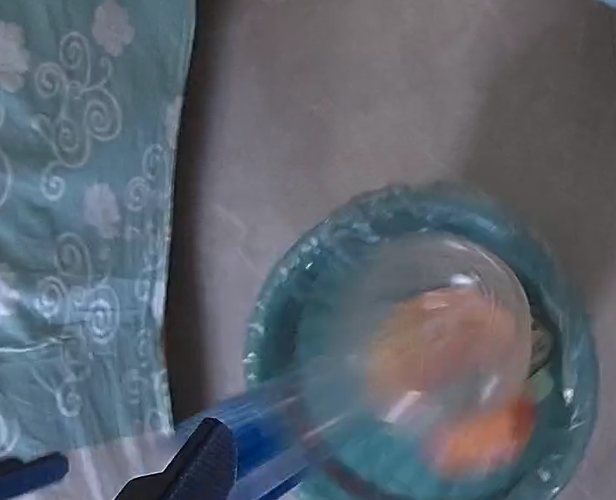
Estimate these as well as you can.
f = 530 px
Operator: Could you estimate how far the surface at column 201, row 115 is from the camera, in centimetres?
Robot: 74.0 cm
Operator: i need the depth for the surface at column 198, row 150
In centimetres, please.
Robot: 73.6 cm
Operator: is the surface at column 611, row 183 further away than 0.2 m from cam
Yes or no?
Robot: yes
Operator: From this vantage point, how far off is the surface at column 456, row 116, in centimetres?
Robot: 57.6 cm
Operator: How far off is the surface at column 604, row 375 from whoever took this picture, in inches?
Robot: 18.9 in
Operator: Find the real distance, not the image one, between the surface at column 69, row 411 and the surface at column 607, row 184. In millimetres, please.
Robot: 599 mm
